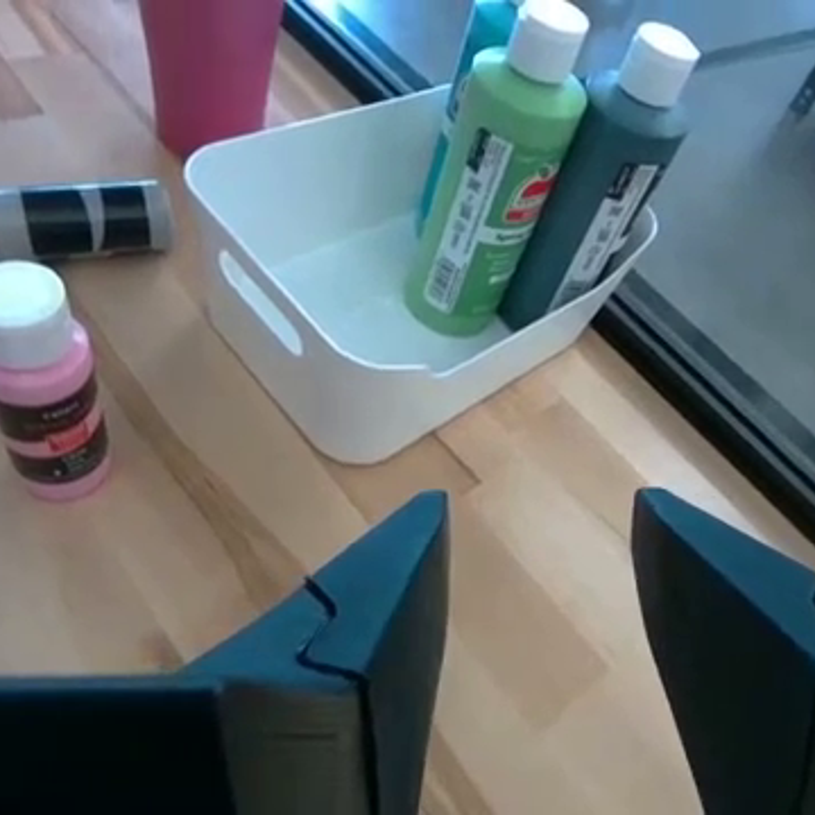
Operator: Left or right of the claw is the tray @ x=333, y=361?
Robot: Left!
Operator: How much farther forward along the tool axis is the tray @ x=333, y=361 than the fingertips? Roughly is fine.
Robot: The tray @ x=333, y=361 is 16 centimeters ahead.
